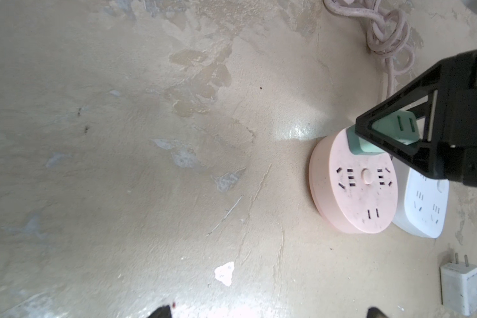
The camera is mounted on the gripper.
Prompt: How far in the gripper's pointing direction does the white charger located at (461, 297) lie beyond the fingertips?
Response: 5 inches

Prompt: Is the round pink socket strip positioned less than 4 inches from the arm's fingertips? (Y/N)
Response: N

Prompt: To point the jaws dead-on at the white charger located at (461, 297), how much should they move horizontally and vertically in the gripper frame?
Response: 11 inches right; 8 inches down

